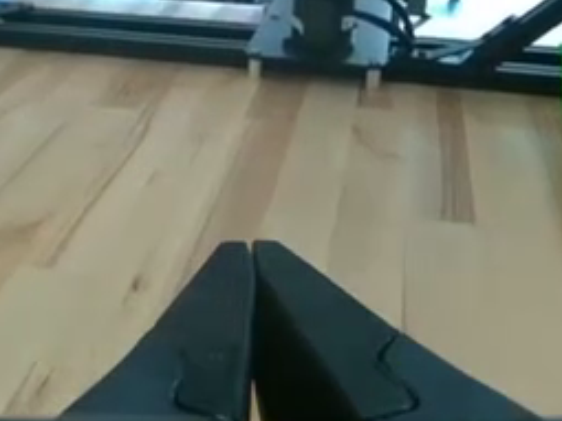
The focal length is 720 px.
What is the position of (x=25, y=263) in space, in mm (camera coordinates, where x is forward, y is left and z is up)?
(417, 154, -32)

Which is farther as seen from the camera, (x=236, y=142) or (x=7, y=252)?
(x=236, y=142)

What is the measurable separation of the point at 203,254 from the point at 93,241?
70mm

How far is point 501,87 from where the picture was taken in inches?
25.67

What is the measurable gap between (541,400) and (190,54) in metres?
0.46

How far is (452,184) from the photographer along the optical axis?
51.6cm

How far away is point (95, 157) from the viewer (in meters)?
0.53

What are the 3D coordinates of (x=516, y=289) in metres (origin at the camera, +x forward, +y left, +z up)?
(0.424, -0.130, -0.043)

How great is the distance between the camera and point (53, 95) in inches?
24.16

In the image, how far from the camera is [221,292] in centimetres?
8.5

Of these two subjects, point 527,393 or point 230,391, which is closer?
point 230,391

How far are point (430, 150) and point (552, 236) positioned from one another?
0.12m

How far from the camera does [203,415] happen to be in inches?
2.29

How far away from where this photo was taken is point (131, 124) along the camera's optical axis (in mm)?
574

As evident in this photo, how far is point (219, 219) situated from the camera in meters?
0.47

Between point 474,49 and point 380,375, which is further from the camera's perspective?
point 474,49

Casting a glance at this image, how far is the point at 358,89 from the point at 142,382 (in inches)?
23.65

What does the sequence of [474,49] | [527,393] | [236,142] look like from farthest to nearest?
[474,49], [236,142], [527,393]

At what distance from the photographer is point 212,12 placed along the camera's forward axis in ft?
2.61

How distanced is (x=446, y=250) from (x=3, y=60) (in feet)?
1.55

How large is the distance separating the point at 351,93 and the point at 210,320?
58.0 cm

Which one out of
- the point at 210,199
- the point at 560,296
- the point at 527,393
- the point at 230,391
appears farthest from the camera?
the point at 210,199

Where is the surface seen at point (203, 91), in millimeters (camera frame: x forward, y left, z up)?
(635, 71, 108)
